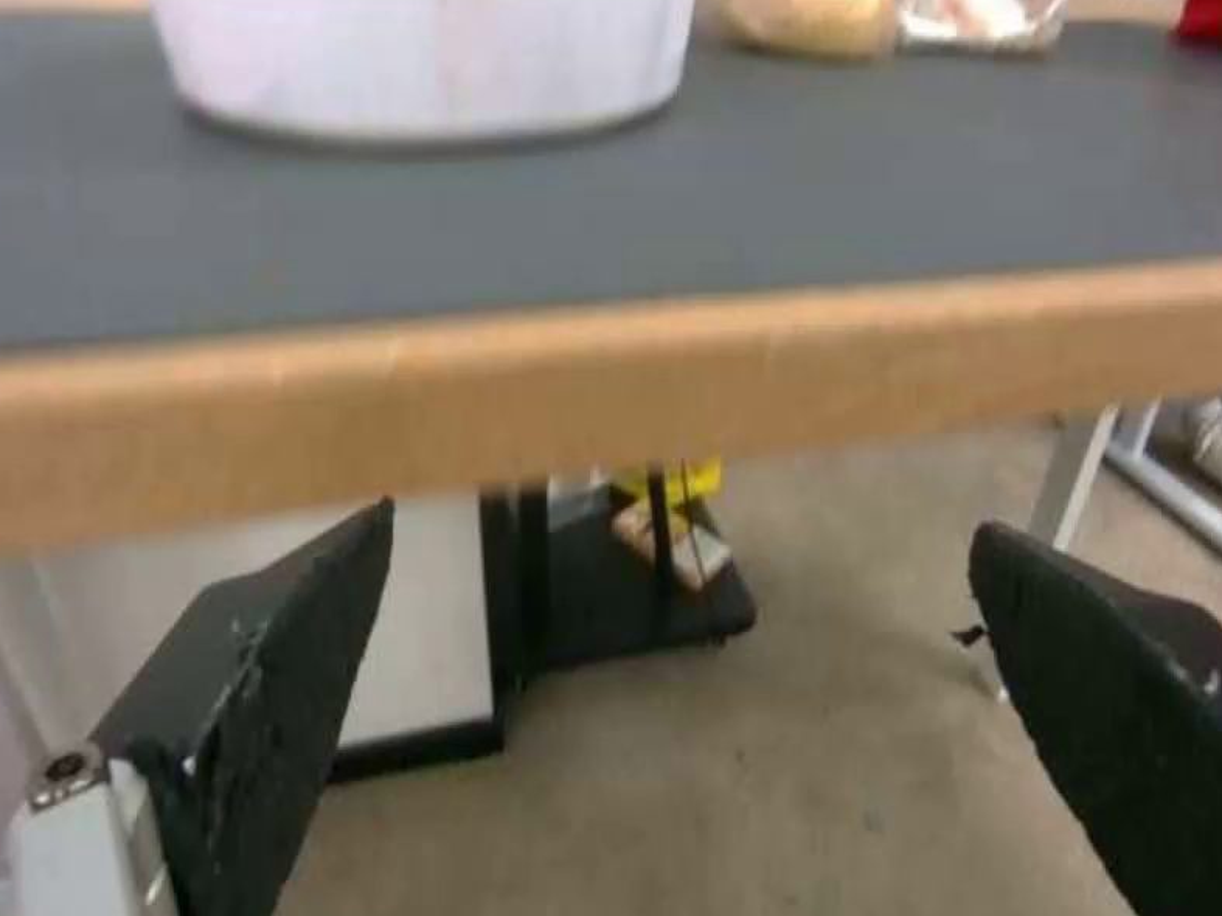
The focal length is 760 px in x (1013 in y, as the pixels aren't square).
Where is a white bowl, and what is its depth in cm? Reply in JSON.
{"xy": [323, 61], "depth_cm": 20.7}
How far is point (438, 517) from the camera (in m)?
0.957
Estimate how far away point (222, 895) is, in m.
0.079
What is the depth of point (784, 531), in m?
1.486
